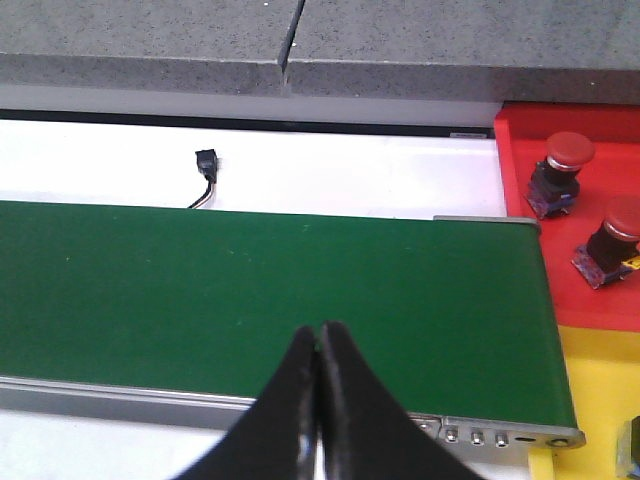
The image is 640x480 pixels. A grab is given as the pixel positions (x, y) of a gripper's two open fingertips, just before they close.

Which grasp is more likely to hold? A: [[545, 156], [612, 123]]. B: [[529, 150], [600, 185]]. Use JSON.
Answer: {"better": "B", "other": "finger_hits_object"}

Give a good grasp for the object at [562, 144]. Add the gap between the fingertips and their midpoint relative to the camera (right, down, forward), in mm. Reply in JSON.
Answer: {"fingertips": [[525, 160], [596, 182]], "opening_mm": 59, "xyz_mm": [211, -50, 432]}

